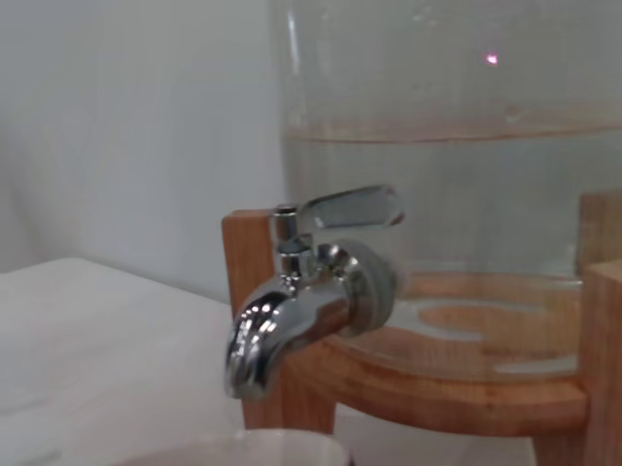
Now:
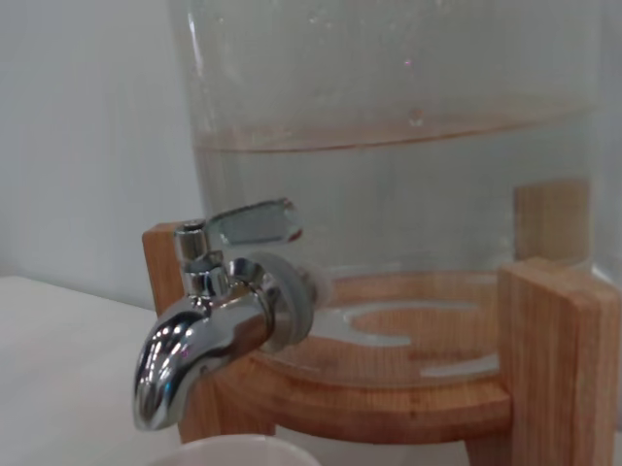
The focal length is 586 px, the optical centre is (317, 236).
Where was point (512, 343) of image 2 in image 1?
[594, 342]
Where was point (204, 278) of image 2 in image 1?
[293, 260]
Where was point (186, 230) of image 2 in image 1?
[280, 212]
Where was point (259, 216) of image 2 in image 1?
[356, 202]
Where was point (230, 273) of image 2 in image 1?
[316, 257]
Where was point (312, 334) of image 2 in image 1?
[386, 323]
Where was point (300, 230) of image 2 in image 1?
[402, 215]
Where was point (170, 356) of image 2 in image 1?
[259, 333]
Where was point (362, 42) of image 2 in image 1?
[460, 40]
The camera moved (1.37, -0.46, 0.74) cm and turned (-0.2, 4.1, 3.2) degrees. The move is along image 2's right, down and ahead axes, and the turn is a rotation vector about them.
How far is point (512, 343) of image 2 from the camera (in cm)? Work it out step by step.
Match in image 1: (594, 342)
Lens distortion: small
With the camera's turn undone = (594, 342) rotated by (0.2, -4.1, -3.2) degrees = (549, 323)
Shift in x = 549 - 512 = 37 px
Pixels from centre = 549 - 317 = 232 px
Depth = (focal length * move right - pixels from centre * move ahead) / shift = (586 * 1.37 - 232 * 0.74) / 37 = (802.82 - 171.68) / 37 = 631.14 / 37 = 17.1 cm
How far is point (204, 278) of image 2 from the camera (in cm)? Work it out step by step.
Match in image 1: (293, 260)
Lens distortion: small
With the camera's turn undone = (293, 260) rotated by (0.2, -4.1, -3.2) degrees = (252, 261)
Shift in x = 252 - 204 = 48 px
Pixels from centre = 252 - 317 = -65 px
Depth = (focal length * move right - pixels from centre * move ahead) / shift = (586 * 1.37 - (-65) * 0.74) / 48 = (802.82 - (-48.1)) / 48 = 850.92 / 48 = 17.7 cm
